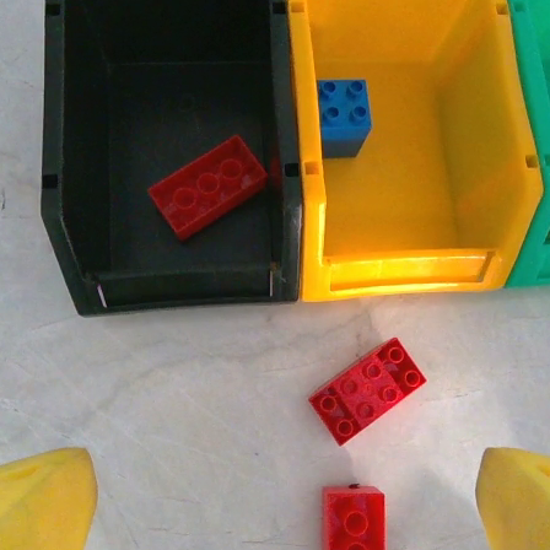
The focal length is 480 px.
If a tool sits on the left side of the red lego seen at x=208, y=185 in the camera's view and pushes it sideways, will the red lego seen at x=208, y=185 move away from the gripper? Answer in JSON.
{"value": "no"}
Suppose the image is mirrored so that its top and bottom trade places. Is the black bin seen at x=69, y=230 then on the right or left side? Answer in JSON.
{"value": "left"}
Panning which way, right or left, would bring the yellow bin seen at x=413, y=269 through the centre of the view before it exits? Answer in JSON.
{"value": "right"}
